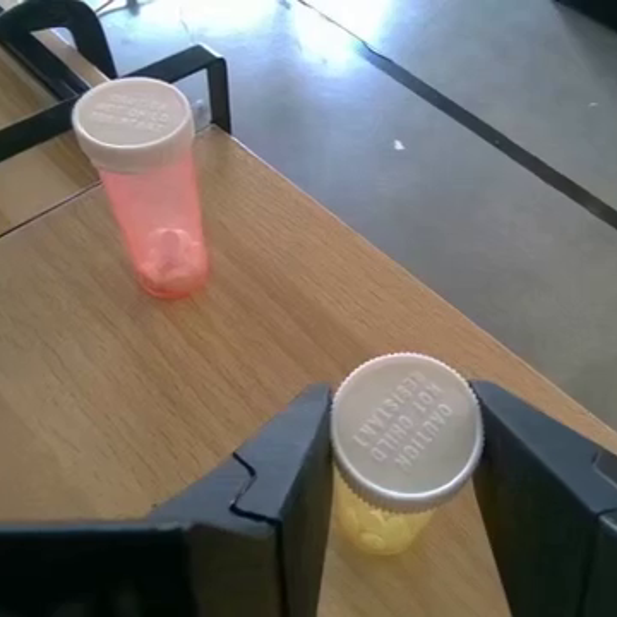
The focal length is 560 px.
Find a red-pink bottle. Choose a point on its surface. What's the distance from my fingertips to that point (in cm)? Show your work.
Where the fingertips would meet: pixel (408, 404), depth ≈ 10.9 cm
Red-pink bottle: pixel (131, 113), depth ≈ 12.8 cm
Forward = object depth - fingertip depth = 12.8 - 10.9 = 1.9 cm
Right of the fingertips ≈ -6.2 cm
Down from the fingertips ≈ -6.4 cm
Straight-line distance = √(forward² + right² + down²) = √(1.9² + (-6.2)² + (-6.4)²) = 9.1 cm
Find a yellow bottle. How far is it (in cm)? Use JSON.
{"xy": [405, 408], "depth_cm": 9.5}
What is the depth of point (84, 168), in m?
0.40
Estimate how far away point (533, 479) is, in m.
0.07
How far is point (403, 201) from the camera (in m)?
1.59
